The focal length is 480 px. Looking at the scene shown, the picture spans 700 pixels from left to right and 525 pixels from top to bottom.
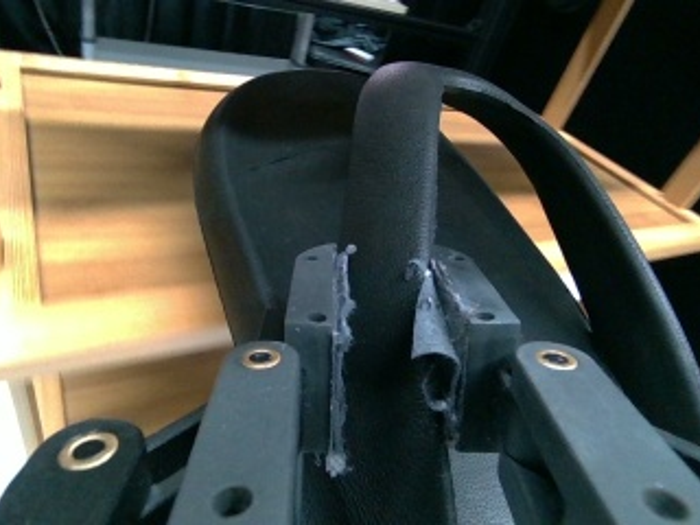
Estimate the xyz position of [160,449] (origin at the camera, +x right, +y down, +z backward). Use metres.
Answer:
(-0.027, 0.026, -0.066)

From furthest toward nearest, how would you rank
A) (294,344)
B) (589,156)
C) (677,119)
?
(677,119) > (589,156) > (294,344)

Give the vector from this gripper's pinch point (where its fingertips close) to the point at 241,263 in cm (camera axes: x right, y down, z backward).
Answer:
(-3.8, -0.7, -2.0)

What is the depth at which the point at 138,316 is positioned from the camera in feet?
0.484

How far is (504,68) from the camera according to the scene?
146.5 cm

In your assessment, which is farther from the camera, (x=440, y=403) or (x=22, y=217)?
(x=22, y=217)

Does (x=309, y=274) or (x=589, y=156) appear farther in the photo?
(x=589, y=156)

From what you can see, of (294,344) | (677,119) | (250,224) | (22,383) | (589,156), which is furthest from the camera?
(677,119)

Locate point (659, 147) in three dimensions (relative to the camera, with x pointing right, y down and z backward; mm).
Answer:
(702, -261, -1088)

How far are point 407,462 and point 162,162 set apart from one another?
19.4 cm

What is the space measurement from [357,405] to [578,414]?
0.039 m

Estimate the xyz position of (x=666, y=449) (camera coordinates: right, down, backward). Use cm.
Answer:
(3.6, 2.1, -5.5)

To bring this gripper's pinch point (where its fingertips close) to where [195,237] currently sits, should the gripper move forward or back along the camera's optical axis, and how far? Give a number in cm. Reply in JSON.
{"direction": "forward", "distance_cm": 7.6}

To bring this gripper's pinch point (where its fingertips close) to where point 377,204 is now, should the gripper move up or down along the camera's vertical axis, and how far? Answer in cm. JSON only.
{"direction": "up", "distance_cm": 2.0}

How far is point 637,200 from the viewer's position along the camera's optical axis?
1.240 feet

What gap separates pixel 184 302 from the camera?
0.518 ft

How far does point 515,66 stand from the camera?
4.695 ft

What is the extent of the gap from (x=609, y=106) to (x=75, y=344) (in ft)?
4.314

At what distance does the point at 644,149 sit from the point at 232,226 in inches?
48.56

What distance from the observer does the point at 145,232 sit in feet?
0.598

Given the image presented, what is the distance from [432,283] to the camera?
96 mm

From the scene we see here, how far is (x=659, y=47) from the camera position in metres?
1.053

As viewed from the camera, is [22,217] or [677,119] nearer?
[22,217]

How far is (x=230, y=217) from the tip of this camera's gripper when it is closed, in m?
0.063

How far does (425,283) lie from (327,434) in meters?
0.035

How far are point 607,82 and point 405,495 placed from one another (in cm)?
133.1

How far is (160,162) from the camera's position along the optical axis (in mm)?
227
